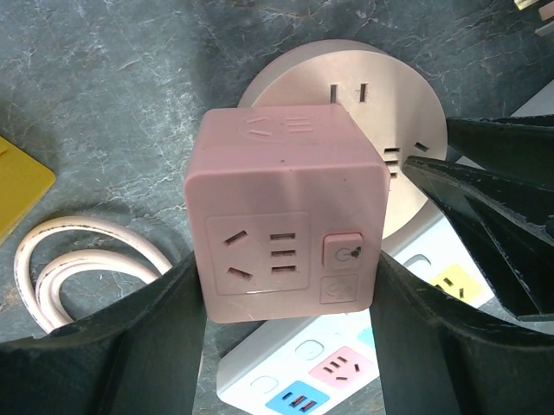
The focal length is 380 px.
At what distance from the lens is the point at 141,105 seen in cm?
18.0

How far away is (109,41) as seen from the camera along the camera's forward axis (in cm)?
16.6

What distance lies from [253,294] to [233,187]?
0.130 ft

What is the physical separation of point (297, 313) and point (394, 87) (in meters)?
0.100

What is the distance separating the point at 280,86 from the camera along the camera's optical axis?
15.1cm

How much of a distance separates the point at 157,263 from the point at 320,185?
14.3cm

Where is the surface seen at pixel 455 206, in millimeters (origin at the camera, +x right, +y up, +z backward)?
(76, 1, -154)

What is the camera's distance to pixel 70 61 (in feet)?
0.555

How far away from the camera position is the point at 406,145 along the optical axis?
167 millimetres

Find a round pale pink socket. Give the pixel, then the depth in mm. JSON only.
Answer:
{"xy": [371, 95], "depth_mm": 155}

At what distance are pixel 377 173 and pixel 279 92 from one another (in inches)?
2.58

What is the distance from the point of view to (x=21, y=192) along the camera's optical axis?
0.169 meters

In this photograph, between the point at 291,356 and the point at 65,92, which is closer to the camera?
the point at 65,92

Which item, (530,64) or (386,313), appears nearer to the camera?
(386,313)

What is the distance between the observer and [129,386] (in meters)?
0.072

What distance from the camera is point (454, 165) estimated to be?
0.145 m

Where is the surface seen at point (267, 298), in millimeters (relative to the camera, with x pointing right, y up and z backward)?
(-3, -31, -125)

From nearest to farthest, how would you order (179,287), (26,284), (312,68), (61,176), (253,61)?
(179,287) < (312,68) < (253,61) < (61,176) < (26,284)

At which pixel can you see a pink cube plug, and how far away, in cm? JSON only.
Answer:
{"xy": [285, 224], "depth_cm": 11.1}
